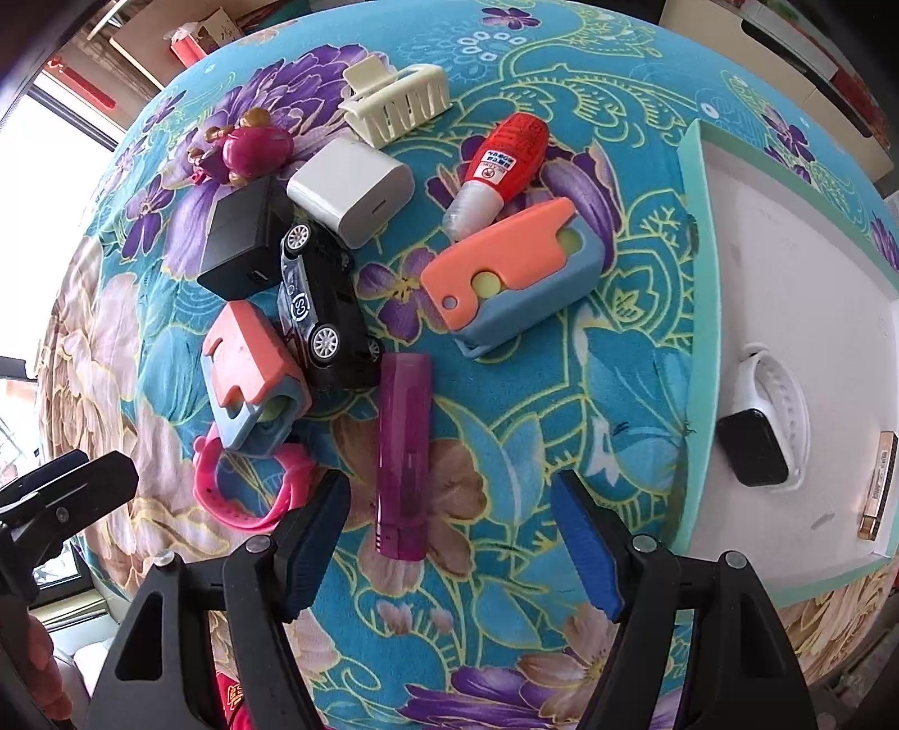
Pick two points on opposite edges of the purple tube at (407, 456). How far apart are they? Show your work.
Physical span ≈ 1.8 cm
Endpoints: (378, 456), (428, 457)
Apparent span = √((428 - 378)² + (457 - 456)²) = 50 px
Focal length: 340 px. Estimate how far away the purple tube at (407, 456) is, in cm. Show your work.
Depth = focal length · physical span / apparent span = 340 · 1.8 / 50 = 12.2 cm
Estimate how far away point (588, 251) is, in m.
0.11
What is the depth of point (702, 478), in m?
0.09
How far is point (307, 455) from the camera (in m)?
0.13
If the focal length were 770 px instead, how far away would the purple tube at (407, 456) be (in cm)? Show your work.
Depth = focal length · physical span / apparent span = 770 · 1.8 / 50 = 27.7 cm
